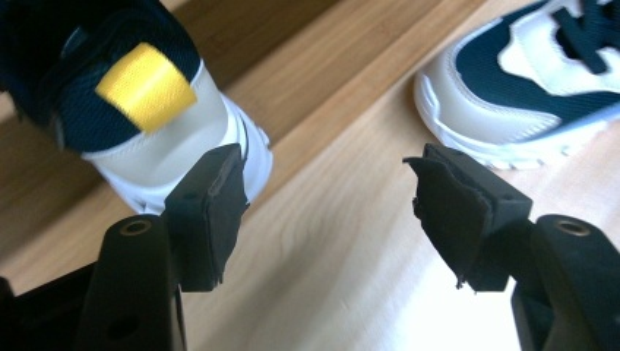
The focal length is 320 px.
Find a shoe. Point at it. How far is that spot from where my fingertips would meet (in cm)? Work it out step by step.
Where the fingertips would meet: pixel (324, 161), depth ≈ 10.8 cm
Shoe: pixel (127, 133), depth ≈ 11.9 cm
Forward = object depth − fingertip depth = 11.9 − 10.8 = 1.1 cm
Right of the fingertips ≈ -7.3 cm
Down from the fingertips ≈ -1.1 cm
Distance = √(forward² + right² + down²) = √(1.1² + (-7.3)² + (-1.1)²) = 7.5 cm
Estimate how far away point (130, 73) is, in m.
0.104
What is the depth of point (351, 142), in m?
0.202
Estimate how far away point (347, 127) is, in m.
0.205
